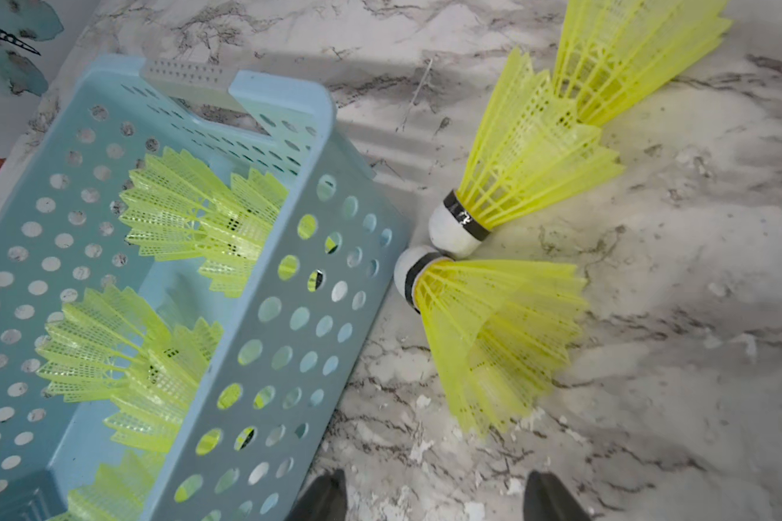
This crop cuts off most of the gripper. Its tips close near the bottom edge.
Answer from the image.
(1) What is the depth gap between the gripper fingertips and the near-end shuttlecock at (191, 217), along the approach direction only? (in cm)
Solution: 14.6 cm along the approach axis.
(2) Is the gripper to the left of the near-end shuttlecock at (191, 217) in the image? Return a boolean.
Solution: False
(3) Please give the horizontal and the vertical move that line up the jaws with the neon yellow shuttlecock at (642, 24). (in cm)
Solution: Correction is 7.7 cm right and 10.0 cm up.
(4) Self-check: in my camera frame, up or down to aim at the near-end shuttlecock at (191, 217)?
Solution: The answer is up.
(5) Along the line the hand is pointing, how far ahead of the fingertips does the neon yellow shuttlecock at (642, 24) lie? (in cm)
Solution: Close to 10.3 cm.
